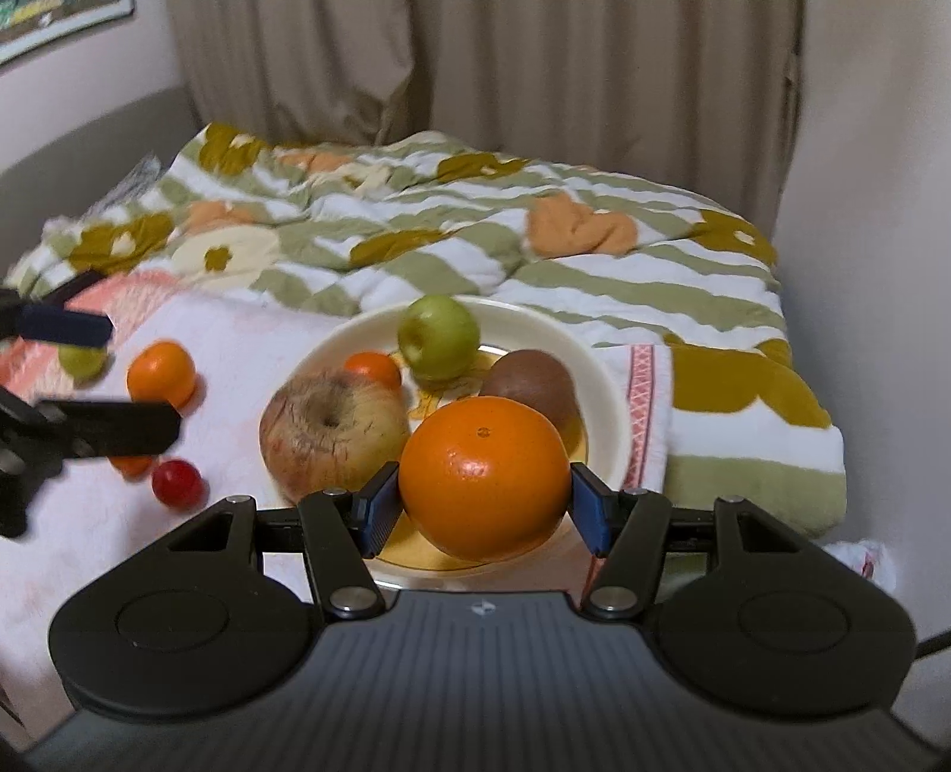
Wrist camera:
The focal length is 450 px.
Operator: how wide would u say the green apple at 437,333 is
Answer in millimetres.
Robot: approximately 48 millimetres
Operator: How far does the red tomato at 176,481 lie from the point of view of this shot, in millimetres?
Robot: approximately 206 millimetres
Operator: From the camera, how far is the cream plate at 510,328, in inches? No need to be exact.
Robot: approximately 12 inches
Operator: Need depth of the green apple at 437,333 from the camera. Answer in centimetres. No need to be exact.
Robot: approximately 25 centimetres
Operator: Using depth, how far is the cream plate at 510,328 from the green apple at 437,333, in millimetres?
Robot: approximately 60 millimetres
